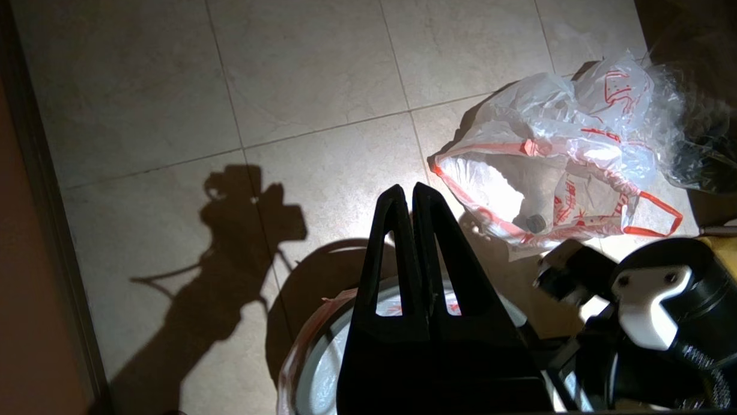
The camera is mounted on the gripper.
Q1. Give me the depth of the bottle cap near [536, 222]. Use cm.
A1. 65.4 cm

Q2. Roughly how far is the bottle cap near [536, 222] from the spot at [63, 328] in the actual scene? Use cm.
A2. 76.6 cm

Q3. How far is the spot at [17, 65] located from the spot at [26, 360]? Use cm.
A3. 48.6 cm

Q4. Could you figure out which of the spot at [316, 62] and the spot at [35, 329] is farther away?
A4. the spot at [316, 62]

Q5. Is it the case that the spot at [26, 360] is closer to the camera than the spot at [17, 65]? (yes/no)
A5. yes

